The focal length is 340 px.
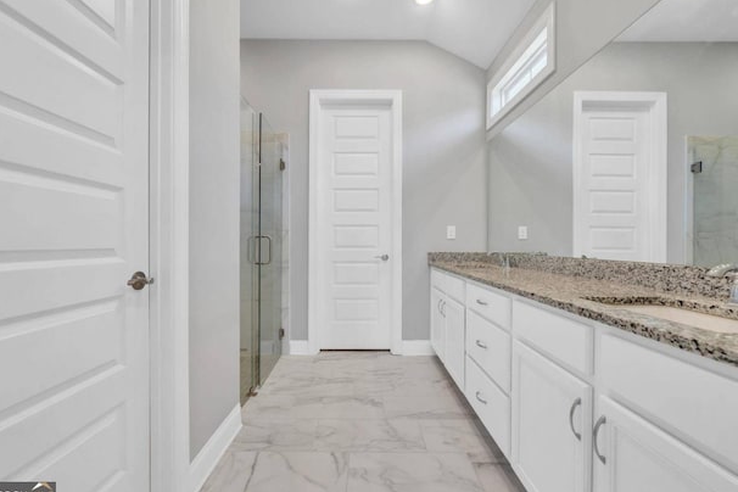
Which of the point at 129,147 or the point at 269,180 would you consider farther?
the point at 269,180

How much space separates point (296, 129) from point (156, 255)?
87.6 inches

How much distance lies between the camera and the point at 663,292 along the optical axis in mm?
1342

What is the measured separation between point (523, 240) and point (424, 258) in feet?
2.97

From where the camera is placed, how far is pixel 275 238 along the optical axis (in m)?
2.78

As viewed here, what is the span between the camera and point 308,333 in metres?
3.11

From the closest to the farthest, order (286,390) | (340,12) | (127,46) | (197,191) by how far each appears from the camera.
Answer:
1. (127,46)
2. (197,191)
3. (286,390)
4. (340,12)

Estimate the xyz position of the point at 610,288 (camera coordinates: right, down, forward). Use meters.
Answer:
(1.03, 0.18, 1.46)

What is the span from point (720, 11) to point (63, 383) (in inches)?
89.2

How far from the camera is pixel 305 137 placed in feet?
10.3

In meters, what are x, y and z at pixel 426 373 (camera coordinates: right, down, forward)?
(0.46, 1.01, 2.71)

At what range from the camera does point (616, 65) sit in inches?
61.5

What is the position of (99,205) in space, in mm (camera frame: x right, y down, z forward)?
(-787, -119, 1001)

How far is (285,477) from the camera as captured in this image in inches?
58.4

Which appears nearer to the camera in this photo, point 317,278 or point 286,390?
point 286,390

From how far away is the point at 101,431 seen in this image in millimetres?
1006

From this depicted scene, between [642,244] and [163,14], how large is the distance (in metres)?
2.07

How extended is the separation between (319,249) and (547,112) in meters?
2.06

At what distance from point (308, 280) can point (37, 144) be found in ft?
7.82

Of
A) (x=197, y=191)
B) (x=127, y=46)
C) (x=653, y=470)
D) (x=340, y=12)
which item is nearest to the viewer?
(x=653, y=470)

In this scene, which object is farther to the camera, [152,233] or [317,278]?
[317,278]

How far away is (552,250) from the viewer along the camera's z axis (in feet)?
7.05

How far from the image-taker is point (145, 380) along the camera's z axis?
1.19 m
